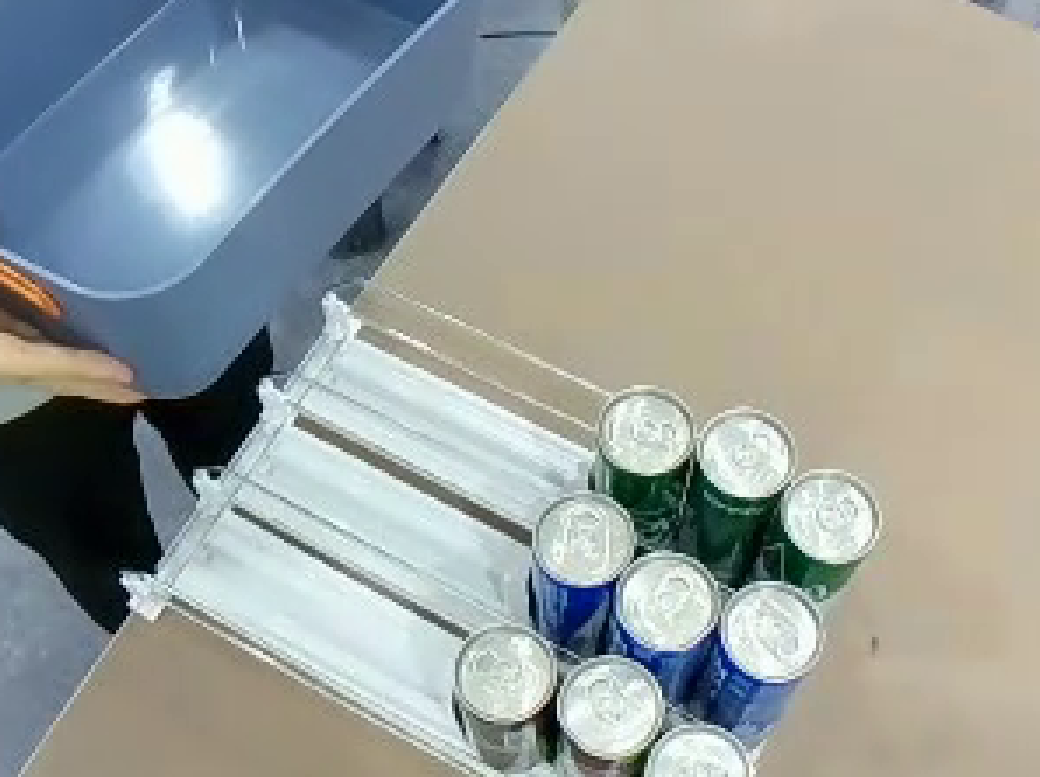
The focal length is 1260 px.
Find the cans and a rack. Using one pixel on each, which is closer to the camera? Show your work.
Cans: at (674, 621), depth ≈ 60.1 cm
Rack: at (358, 481), depth ≈ 79.3 cm
Comparison: 60.1 < 79.3
Closer: cans
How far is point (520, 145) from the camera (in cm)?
90.3
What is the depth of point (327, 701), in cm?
74.1
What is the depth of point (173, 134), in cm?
63.3
